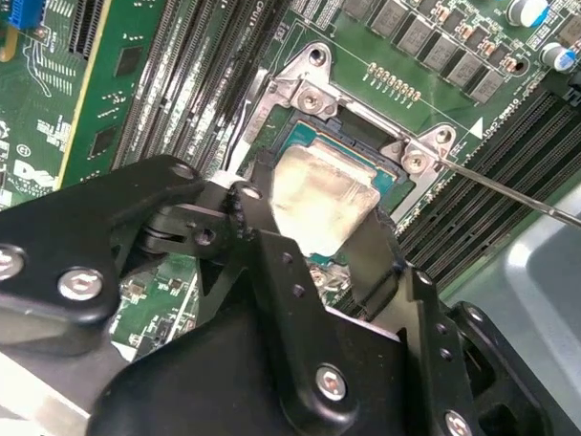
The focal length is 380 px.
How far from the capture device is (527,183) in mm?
151

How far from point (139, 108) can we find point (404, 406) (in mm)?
125

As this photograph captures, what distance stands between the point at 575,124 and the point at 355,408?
137 mm

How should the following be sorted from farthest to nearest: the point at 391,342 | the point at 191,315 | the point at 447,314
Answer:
the point at 191,315
the point at 447,314
the point at 391,342

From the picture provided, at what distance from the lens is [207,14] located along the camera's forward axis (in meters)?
0.120

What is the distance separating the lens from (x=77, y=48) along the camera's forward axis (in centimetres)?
11.8

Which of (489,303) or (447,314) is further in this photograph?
(489,303)

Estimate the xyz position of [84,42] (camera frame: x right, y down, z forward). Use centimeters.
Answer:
(-6.4, -5.5, 11.8)

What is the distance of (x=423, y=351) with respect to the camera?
82 mm

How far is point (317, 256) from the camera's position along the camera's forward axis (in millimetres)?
167

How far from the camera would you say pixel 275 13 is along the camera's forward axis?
120mm

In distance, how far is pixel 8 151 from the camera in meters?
0.150

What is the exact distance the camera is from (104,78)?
0.352ft

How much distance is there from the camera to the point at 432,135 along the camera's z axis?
0.141 metres

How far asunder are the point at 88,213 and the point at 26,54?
9.2 centimetres

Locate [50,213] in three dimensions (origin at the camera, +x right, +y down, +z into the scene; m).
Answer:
(-0.044, -0.001, 0.069)

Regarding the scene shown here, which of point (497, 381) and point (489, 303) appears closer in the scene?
point (497, 381)

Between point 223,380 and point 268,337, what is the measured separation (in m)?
0.013

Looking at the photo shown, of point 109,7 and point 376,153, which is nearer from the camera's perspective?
point 109,7

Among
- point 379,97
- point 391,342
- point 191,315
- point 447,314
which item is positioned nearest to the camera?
point 391,342

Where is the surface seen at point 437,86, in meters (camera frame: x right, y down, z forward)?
(0.051, -0.046, 0.132)

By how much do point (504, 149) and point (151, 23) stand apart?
131 mm

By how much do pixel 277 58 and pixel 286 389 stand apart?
0.345ft
